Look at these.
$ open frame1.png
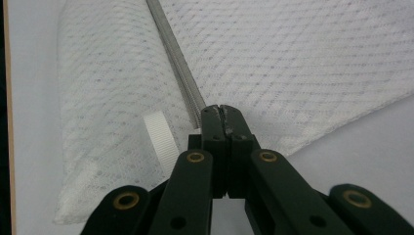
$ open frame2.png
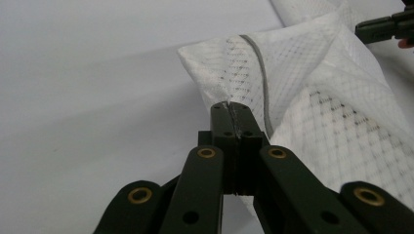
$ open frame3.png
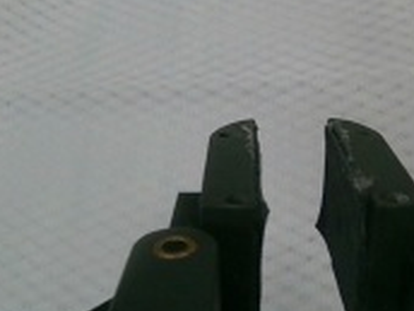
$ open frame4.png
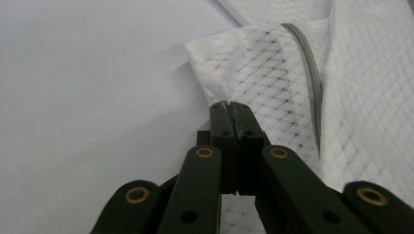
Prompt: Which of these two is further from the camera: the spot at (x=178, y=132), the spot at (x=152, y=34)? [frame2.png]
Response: spot at (x=152, y=34)

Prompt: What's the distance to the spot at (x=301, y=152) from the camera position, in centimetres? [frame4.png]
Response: 13.5

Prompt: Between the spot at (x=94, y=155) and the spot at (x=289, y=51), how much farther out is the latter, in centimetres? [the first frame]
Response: 3.1

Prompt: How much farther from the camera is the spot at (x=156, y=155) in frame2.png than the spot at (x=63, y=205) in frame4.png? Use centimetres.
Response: 5.8

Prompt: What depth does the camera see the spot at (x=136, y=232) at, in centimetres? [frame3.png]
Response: 18.7

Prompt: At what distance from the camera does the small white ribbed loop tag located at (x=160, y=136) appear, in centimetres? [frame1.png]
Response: 8.7

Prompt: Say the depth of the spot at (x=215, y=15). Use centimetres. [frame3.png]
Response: 22.4

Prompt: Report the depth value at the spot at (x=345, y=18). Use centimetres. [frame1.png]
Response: 12.8

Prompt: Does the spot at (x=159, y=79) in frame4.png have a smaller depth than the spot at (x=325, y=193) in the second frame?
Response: no

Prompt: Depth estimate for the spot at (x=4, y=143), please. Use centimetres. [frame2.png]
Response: 12.1

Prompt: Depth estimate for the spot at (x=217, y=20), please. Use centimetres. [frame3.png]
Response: 22.2

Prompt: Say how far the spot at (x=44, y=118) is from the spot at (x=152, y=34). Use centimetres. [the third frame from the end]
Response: 10.5

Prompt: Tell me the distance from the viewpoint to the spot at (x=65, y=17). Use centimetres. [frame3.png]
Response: 24.5

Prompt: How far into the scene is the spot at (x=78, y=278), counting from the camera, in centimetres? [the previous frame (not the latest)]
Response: 18.5

